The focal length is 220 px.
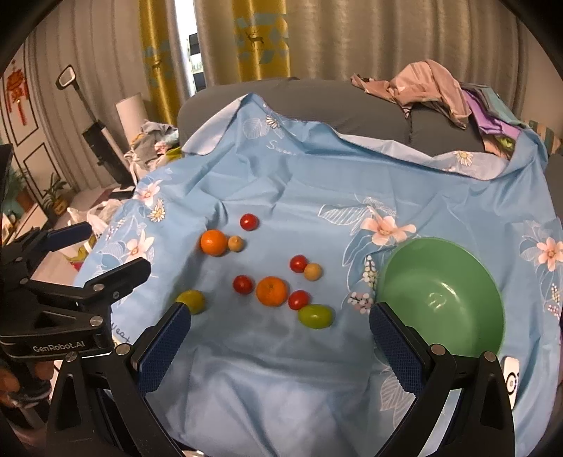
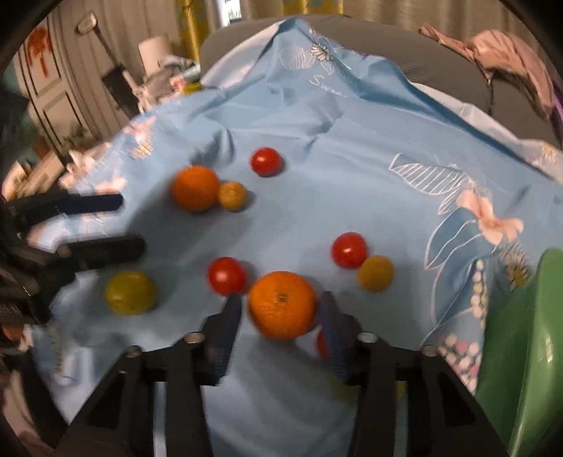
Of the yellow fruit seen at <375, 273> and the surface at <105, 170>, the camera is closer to the yellow fruit seen at <375, 273>.
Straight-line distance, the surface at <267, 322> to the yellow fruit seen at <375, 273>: 7.5 centimeters.
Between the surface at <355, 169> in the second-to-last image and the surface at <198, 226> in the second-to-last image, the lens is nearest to the surface at <198, 226> in the second-to-last image.
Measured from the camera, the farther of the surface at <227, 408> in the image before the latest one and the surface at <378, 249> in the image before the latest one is the surface at <378, 249> in the image before the latest one.
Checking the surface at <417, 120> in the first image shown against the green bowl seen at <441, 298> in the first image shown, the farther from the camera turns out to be the surface at <417, 120> in the first image shown.
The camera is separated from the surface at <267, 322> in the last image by 10.9 centimeters.
